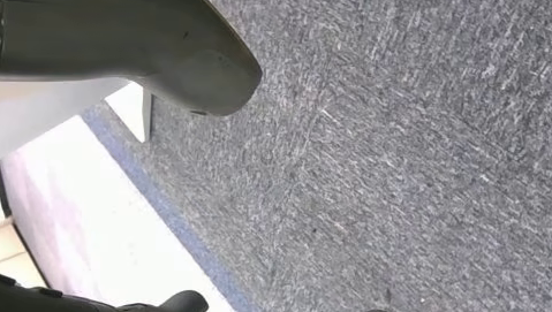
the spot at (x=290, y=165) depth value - 34.5 inches
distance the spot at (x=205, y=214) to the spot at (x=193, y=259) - 7.7 inches
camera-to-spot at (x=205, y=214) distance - 46.2 inches
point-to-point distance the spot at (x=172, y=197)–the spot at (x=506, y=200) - 34.2 inches
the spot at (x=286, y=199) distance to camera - 36.1 inches
